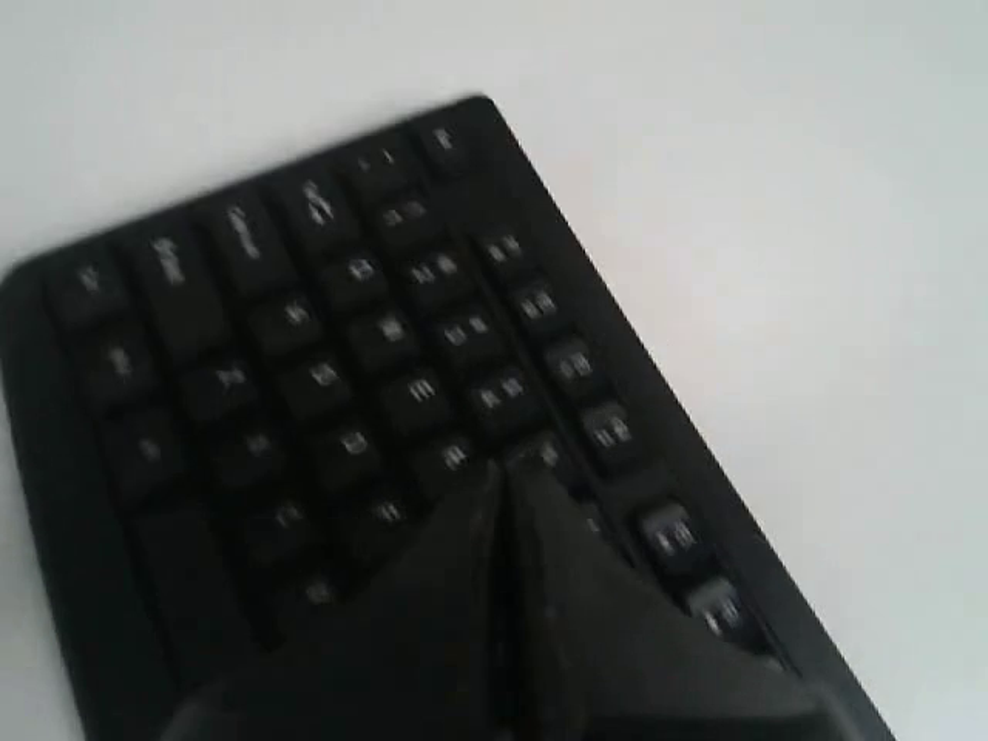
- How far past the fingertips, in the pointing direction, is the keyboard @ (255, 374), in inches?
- Looks like 2.5 in.
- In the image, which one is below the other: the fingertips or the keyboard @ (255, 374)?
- The fingertips appear below the keyboard @ (255, 374) in the image.
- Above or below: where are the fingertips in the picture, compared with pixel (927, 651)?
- In the picture, the fingertips are above pixel (927, 651).
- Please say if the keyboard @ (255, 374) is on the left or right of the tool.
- Left, as far as I can tell.
